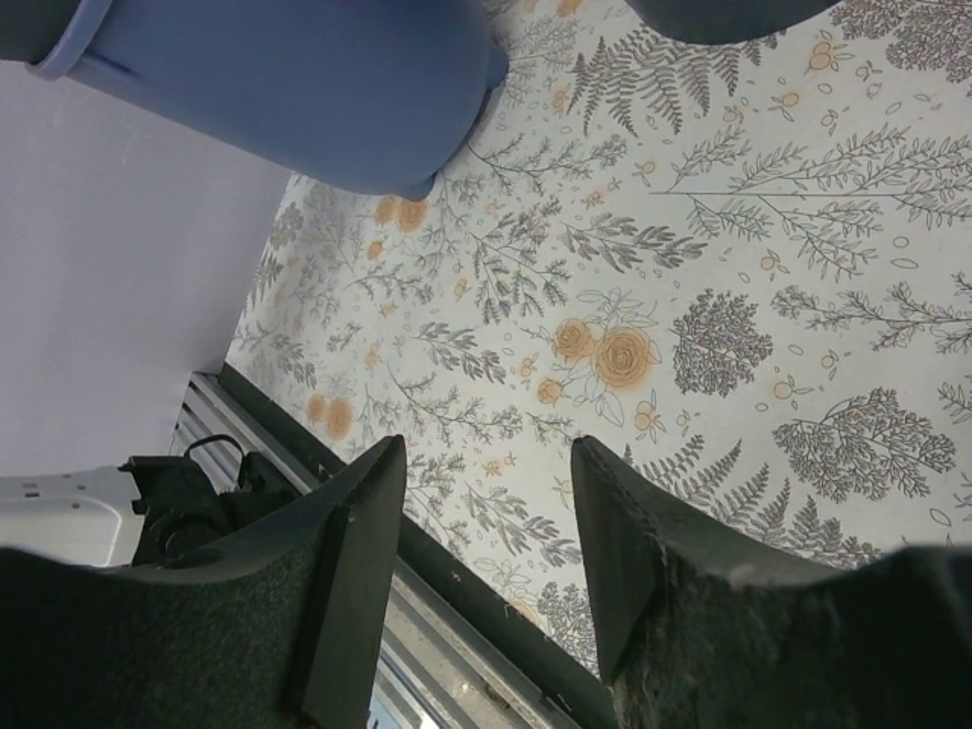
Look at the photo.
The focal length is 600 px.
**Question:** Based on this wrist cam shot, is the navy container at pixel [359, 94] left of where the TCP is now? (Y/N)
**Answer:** Y

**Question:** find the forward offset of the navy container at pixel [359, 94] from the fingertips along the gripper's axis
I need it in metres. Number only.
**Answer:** 0.314

